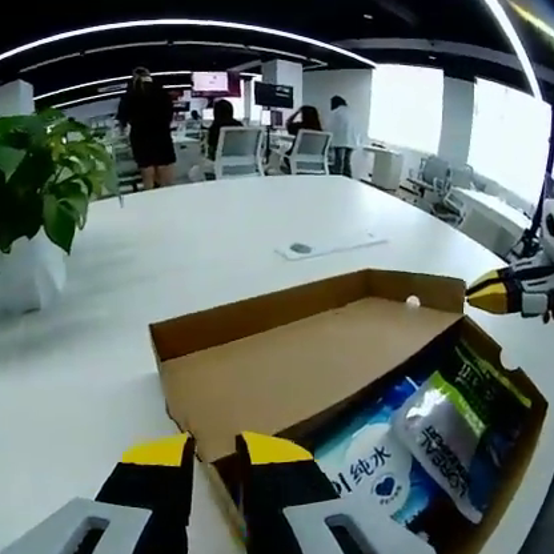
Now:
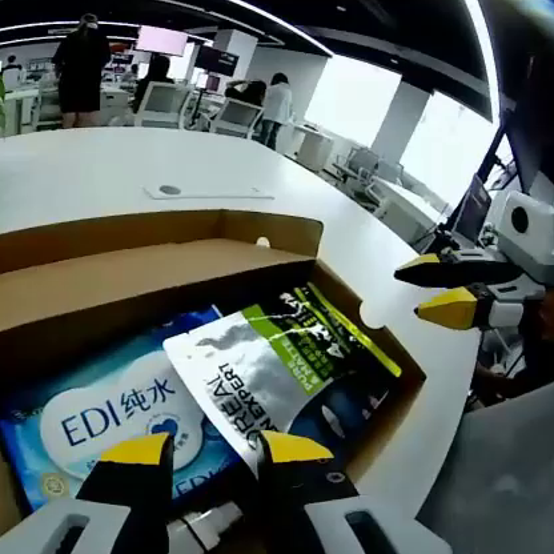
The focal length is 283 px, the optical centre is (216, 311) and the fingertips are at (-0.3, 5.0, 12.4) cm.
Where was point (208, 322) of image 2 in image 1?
[410, 394]
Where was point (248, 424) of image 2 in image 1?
[448, 470]
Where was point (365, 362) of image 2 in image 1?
[507, 401]
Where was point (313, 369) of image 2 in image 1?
[478, 416]
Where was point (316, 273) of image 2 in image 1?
[464, 328]
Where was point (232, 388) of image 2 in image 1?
[436, 444]
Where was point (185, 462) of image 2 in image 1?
[399, 508]
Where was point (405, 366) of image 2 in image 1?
[533, 398]
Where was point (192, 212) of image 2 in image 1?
[343, 277]
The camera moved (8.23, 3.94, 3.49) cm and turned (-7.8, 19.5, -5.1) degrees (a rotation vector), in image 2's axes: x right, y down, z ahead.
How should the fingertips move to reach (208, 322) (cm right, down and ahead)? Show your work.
Match in image 1: (410, 394)
Lens distortion: too large to triangulate
Depth by eye ≈ 18.9 cm
Right of the camera = (x - centre x) × depth / focal length = (208 - 216) × 18.9 / 283 = -0.5 cm
Down from the camera = (y - centre y) × depth / focal length = (322 - 311) × 18.9 / 283 = 0.7 cm
From the fingertips = (right, down, depth) - fingertips = (-0.5, 0.7, 18.9) - (-0.3, 5.0, 12.4) = (-0.2, -4.3, 6.5) cm
Would the fingertips close on that exact spot? no
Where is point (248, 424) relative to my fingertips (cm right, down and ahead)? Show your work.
Match in image 1: (448, 470)
Lens distortion: too large to triangulate
Depth by eye ≈ 14.5 cm
Right of the camera ≈ 1.7 cm
Down from the camera ≈ 6.2 cm
From the fingertips = (right, down, depth) - fingertips = (1.7, 6.2, 14.5) - (-0.3, 5.0, 12.4) = (2.0, 1.2, 2.1) cm
Would the fingertips close on that exact spot? no
